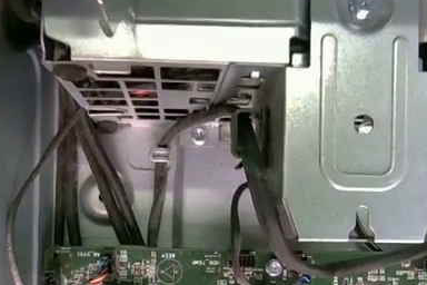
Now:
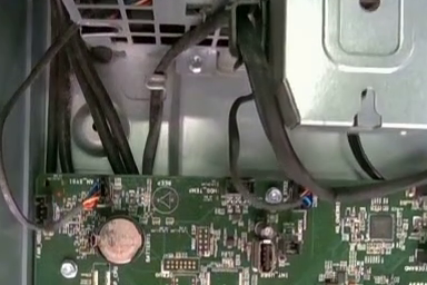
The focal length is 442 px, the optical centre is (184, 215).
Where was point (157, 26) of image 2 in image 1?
[161, 109]
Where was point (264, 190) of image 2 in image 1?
[264, 263]
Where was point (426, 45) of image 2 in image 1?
[417, 163]
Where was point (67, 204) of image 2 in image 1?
[74, 276]
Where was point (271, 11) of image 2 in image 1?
[271, 121]
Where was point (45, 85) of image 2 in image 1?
[53, 157]
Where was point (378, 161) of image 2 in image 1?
hidden
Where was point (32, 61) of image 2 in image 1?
[42, 141]
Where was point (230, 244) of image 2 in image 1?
out of view
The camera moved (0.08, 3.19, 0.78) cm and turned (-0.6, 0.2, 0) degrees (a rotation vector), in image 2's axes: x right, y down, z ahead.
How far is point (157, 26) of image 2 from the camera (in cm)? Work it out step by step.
In image 1: (161, 109)
Lens distortion: small
Corrected for the turn = (161, 109) rotated by (0.6, -0.2, 0) degrees = (159, 104)
Shift in y = 104 − 26 = 78 px
Pixels from centre = 104 − 215 = -111 px
Depth = (focal length × move down − pixels from centre × move ahead) ÷ shift = (442 × 3.19 − (-111) × 0.78) ÷ 78 = (1409.98 − (-86.58)) ÷ 78 = 1496.56 ÷ 78 = 19.2 cm
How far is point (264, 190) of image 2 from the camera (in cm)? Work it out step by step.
In image 1: (264, 263)
Lens distortion: small
Corrected for the turn = (264, 263) rotated by (0.6, -0.2, 0) degrees = (262, 258)
Shift in y = 258 − 190 = 68 px
Pixels from centre = 258 − 215 = 43 px
Depth = (focal length × move down − pixels from centre × move ahead) ÷ shift = (442 × 3.19 − 43 × 0.78) ÷ 68 = (1409.98 − 33.54) ÷ 68 = 1376.44 ÷ 68 = 20.2 cm
